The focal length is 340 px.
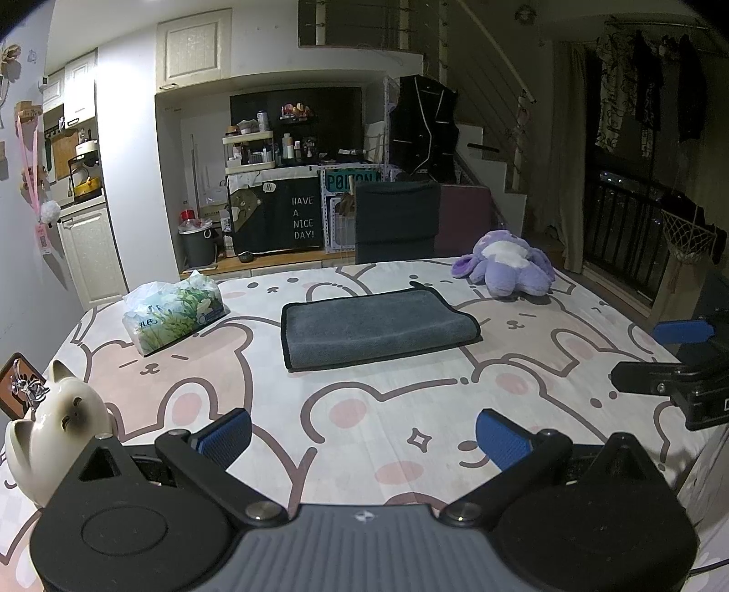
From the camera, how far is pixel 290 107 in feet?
5.91

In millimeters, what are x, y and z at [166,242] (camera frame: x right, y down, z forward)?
(-1309, -596, 1933)

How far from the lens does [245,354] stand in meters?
0.50

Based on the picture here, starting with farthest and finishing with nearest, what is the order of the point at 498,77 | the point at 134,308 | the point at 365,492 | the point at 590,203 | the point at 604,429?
1. the point at 590,203
2. the point at 498,77
3. the point at 134,308
4. the point at 604,429
5. the point at 365,492

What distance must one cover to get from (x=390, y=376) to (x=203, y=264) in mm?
2117

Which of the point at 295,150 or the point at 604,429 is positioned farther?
the point at 295,150

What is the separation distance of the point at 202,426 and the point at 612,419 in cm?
54.4

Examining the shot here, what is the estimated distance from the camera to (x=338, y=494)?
0.31 metres

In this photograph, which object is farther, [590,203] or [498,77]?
[590,203]

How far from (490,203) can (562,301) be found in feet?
5.59

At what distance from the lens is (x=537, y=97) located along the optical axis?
2147 millimetres

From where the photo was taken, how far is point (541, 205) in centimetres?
275.2

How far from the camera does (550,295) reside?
2.206ft

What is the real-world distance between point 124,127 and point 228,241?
1.14 m

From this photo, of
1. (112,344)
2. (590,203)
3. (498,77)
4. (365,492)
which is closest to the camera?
(365,492)

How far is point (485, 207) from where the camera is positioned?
2069 millimetres

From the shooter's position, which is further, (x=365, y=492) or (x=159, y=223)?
(x=159, y=223)

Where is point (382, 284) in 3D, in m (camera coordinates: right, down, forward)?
(0.038, -0.101, 0.706)

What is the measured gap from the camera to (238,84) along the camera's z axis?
1690 millimetres

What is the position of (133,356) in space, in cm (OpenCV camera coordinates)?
(-40.0, 4.1, 49.3)

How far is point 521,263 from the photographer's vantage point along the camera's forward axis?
64.4cm

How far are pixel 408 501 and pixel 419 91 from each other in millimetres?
2240

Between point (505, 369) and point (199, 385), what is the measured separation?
0.44 metres
